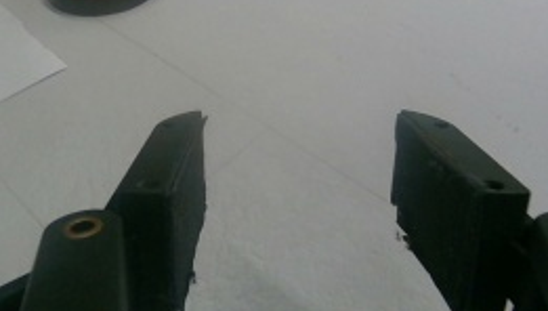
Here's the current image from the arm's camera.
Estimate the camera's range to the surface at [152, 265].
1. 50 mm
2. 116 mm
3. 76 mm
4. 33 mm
3
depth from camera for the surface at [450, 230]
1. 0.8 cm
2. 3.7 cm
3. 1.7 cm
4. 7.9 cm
4
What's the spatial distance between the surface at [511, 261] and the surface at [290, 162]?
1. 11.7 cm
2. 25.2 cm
1
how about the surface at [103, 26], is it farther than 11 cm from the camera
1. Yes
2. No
1
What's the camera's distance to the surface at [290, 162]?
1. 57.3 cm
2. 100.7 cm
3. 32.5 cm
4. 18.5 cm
4
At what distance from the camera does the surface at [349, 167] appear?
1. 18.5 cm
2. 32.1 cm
1
